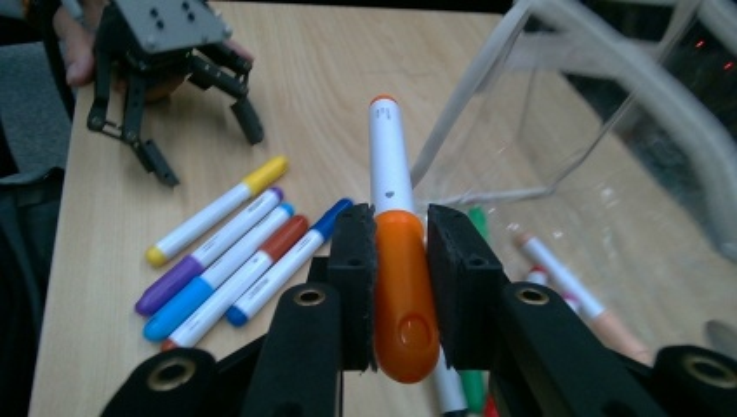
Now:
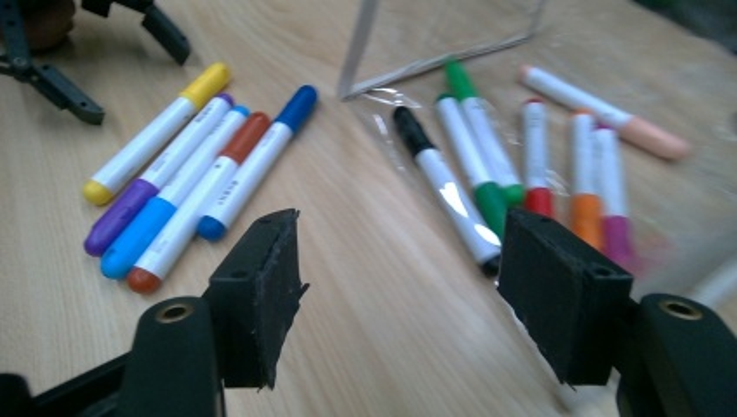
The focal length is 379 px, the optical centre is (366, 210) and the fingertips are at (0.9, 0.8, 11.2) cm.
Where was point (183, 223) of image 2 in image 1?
[216, 307]
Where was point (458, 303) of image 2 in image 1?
out of view
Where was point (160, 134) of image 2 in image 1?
[217, 215]
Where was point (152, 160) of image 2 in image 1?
[205, 236]
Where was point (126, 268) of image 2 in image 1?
[162, 336]
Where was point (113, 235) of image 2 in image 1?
[160, 303]
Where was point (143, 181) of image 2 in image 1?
[193, 259]
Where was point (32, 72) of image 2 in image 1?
[137, 141]
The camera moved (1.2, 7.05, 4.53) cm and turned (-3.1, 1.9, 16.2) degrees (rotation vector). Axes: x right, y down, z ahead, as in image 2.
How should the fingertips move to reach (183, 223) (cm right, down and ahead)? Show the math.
Match in image 1: (216, 307)
Lens distortion: small
Corrected for the turn = (216, 307) rotated by (3.1, -1.9, -16.2) degrees = (234, 326)
Disparity in y = 326 - 223 = 103 px
Pixels from centre = 326 - 210 = 116 px
Depth = (focal length * move down - pixels from centre * move ahead) / disparity = (379 * 7.05 - 116 * 4.53) / 103 = (2671.95 - 525.48) / 103 = 2146.47 / 103 = 20.8 cm
Right of the camera = (x - centre x) * depth / focal length = (183 - 366) * 20.8 / 379 = -10.0 cm
Down from the camera = (y - centre y) * depth / focal length = (223 - 210) * 20.8 / 379 = 0.7 cm
From the fingertips = (right, down, depth) - fingertips = (-10.0, 0.7, 20.8) - (0.9, 0.8, 11.2) = (-10.9, -0.1, 9.6) cm
Would closing now pinch that exact spot? no
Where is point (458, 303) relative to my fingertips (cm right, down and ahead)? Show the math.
Match in image 1: out of view, so can't triangulate
Depth ~ 20.2 cm
Right of the camera = (x - centre x) * depth / focal length = (458 - 366) * 20.2 / 379 = 4.9 cm
Down from the camera = (y - centre y) * depth / focal length = (303 - 210) * 20.2 / 379 = 5.0 cm
From the fingertips = (right, down, depth) - fingertips = (4.9, 5.0, 20.2) - (0.9, 0.8, 11.2) = (4.0, 4.2, 9.0) cm
Would closing now pinch that exact spot? no
